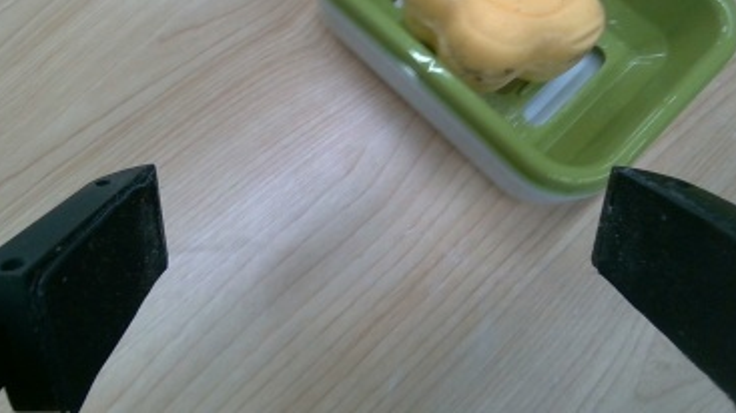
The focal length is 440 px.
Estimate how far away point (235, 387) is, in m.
0.153
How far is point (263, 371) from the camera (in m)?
0.154
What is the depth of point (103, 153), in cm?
17.8
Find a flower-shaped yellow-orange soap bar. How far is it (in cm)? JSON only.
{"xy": [502, 7], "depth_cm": 13.1}
